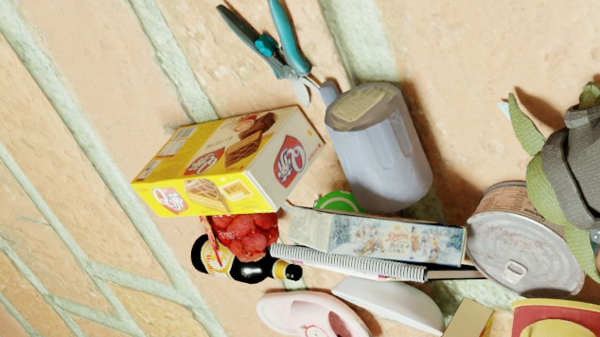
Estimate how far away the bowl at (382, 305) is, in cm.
107.1
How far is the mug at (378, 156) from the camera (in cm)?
86.9
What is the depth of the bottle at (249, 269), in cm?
122.0
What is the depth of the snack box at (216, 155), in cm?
100.8
